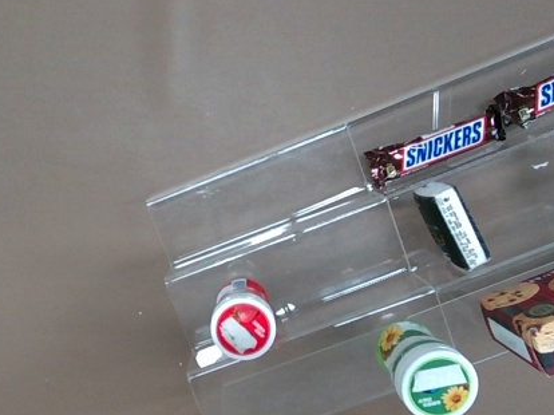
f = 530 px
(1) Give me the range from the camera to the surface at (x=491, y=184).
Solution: The depth is 0.573 m.
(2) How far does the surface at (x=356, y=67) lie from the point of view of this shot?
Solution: 0.558 m or so.
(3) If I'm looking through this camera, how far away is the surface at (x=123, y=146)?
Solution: I'd estimate 0.552 m.
